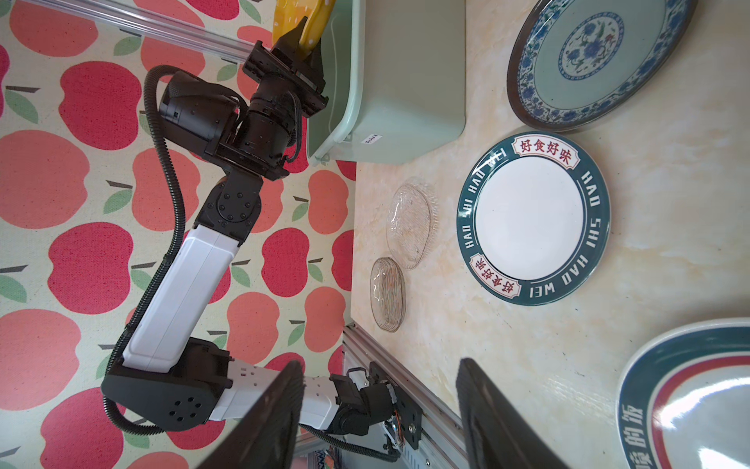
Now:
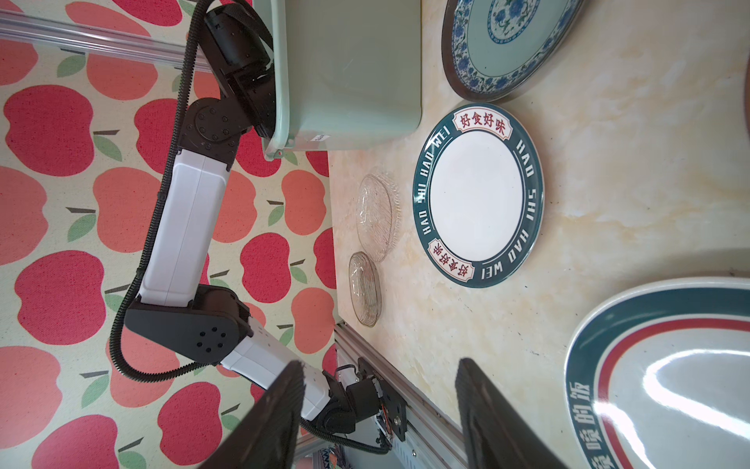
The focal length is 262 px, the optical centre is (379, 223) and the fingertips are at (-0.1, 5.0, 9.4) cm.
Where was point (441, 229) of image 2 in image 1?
[485, 245]
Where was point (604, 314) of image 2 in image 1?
[665, 343]
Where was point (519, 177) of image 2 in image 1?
[581, 205]
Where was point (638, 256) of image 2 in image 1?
[705, 292]
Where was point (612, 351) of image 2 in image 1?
[671, 379]
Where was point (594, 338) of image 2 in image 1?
[652, 365]
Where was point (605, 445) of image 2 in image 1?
[655, 467]
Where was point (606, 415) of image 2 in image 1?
[659, 439]
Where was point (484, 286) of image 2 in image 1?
[530, 305]
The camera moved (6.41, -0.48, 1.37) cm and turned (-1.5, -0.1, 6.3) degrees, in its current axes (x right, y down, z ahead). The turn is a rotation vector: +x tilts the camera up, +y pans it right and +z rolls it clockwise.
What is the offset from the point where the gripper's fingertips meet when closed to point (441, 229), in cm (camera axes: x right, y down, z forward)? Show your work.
Same point in image 1: (485, 245)
Lens distortion: small
Corrected for the turn = (485, 245) rotated by (1.5, 0.1, -6.3) degrees = (487, 226)
Shift in x = 487 − 441 = 46 px
Pixels from centre = 487 − 379 = 108 px
Depth = (focal length × move right − pixels from centre × move ahead) ÷ shift = (262 × 6.41 − 108 × 1.37) ÷ 46 = (1679.42 − 147.96) ÷ 46 = 1531.46 ÷ 46 = 33.3 cm
Right of the camera = (x − centre x) × depth ÷ focal length = (441 − 379) × 33.3 ÷ 262 = 7.9 cm
Down from the camera = (y − centre y) × depth ÷ focal length = (229 − 223) × 33.3 ÷ 262 = 0.8 cm
Offset = (right, down, depth) − fingertips = (7.9, 0.8, 33.3) − (-0.1, 5.0, 9.4) = (8.0, -4.2, 23.9) cm
Would the fingertips close on that exact spot? no
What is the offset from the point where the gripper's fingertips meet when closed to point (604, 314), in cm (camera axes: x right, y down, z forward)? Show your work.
Same point in image 1: (665, 343)
Lens distortion: small
Corrected for the turn = (665, 343) rotated by (1.5, 0.1, -6.3) degrees = (674, 303)
Shift in x = 674 − 604 = 70 px
Pixels from centre = 674 − 379 = 295 px
Depth = (focal length × move right − pixels from centre × move ahead) ÷ shift = (262 × 6.41 − 295 × 1.37) ÷ 70 = (1679.42 − 404.15) ÷ 70 = 1275.27 ÷ 70 = 18.2 cm
Right of the camera ≈ 15.6 cm
Down from the camera ≈ 5.9 cm
Offset = (right, down, depth) − fingertips = (15.6, 5.9, 18.2) − (-0.1, 5.0, 9.4) = (15.7, 0.9, 8.8) cm
Would the fingertips close on that exact spot? no
